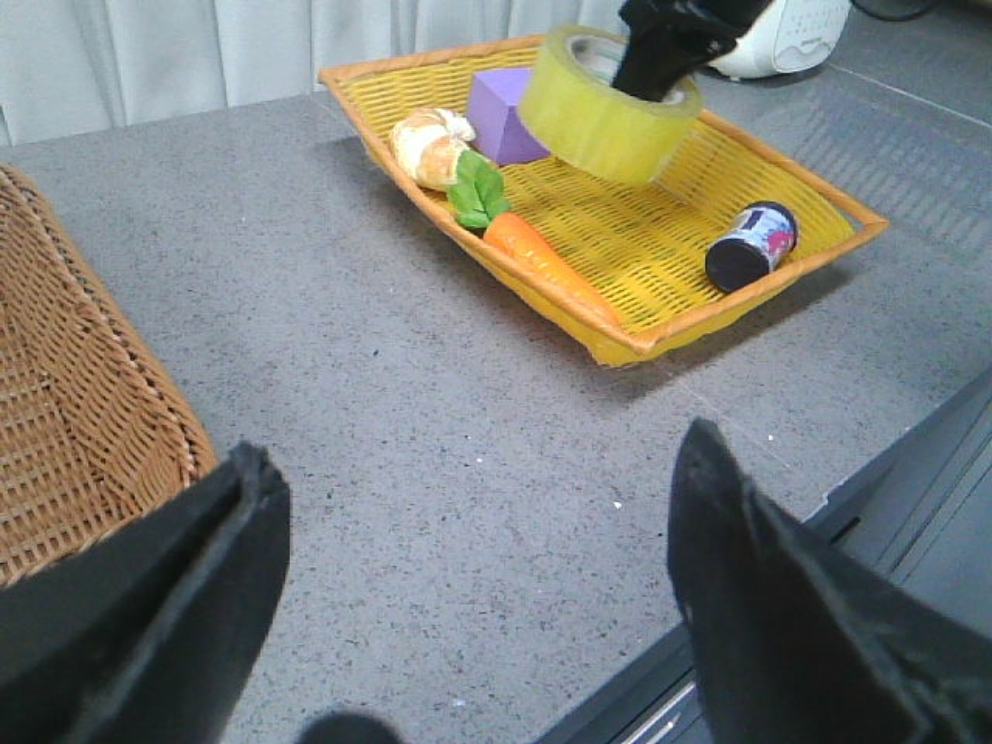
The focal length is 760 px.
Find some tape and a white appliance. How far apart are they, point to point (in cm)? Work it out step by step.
Tape: at (608, 132), depth: about 45.4 cm
White appliance: at (797, 31), depth: about 90.5 cm
Difference across the image: about 37.4 cm
Depth difference = 90.5 - 45.4 = 45.1 cm
Total distance = sqrt(difference across the image^2 + depth difference^2) = sqrt(37.4^2 + 45.1^2) = 58.6 cm
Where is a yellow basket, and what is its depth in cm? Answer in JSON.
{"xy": [639, 241], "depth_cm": 61.8}
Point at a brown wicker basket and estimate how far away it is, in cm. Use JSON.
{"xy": [101, 437], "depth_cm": 38.2}
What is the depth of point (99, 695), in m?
0.07
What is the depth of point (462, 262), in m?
0.58
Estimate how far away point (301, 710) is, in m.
0.32
